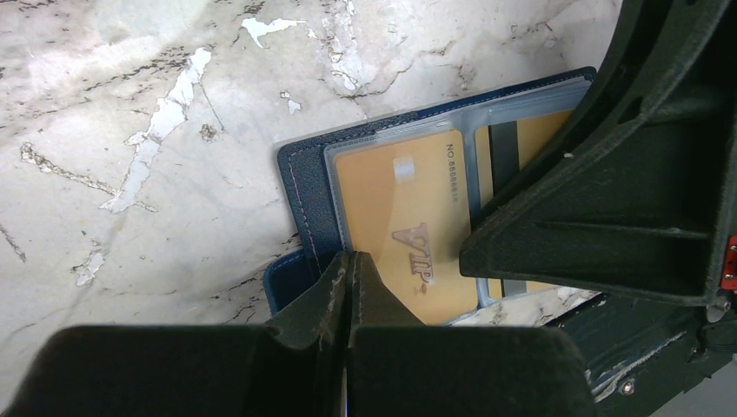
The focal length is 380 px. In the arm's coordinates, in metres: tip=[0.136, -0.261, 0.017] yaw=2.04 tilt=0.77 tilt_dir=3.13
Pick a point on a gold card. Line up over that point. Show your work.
Gold card: at (395, 205)
Spot straight below the gripper: (346, 254)
Offset right in the image ≈ 0.018 m
Offset up in the image ≈ 0.021 m
Image right, in the arm's axes = (cos(yaw), sin(yaw)) = (cos(2.04), sin(2.04)) = (-0.452, 0.892)
Image up, in the arm's axes = (-sin(yaw), cos(yaw)) = (-0.892, -0.452)
Move = offset right × image right + offset up × image up = 0.018 × (-0.452, 0.892) + 0.021 × (-0.892, -0.452) = (-0.027, 0.007) m
Goal = tip + move = (0.136, -0.261) + (-0.027, 0.007) = (0.109, -0.254) m
Length of the move = √((-0.027)² + 0.007²) = 0.028 m
Already lined up (within 0.02 m)? 0.028 ≥ 0.02, so no
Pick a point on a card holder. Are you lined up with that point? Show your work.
Card holder: at (303, 186)
Spot straight below the gripper: (346, 254)
Offset right in the image ≈ -0.017 m
Offset up in the image ≈ 0.030 m
Image right, in the arm's axes = (cos(yaw), sin(yaw)) = (cos(2.04), sin(2.04)) = (-0.452, 0.892)
Image up, in the arm's axes = (-sin(yaw), cos(yaw)) = (-0.892, -0.452)
Move = offset right × image right + offset up × image up = -0.017 × (-0.452, 0.892) + 0.030 × (-0.892, -0.452) = (-0.019, -0.029) m
Goal = tip + move = (0.136, -0.261) + (-0.019, -0.029) = (0.117, -0.290) m
Length of the move = √((-0.019)² + (-0.029)²) = 0.035 m
Lined up (within 0.02 m)? 0.035 ≥ 0.02, so no
